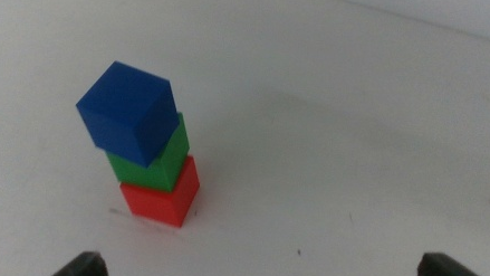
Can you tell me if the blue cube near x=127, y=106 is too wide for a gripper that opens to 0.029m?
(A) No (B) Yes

(B)

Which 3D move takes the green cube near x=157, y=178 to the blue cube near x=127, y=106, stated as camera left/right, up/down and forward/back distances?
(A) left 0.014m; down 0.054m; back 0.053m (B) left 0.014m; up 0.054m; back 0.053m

(B)

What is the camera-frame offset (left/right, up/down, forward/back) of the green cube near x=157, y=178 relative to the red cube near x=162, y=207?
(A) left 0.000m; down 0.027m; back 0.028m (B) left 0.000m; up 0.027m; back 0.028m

(B)

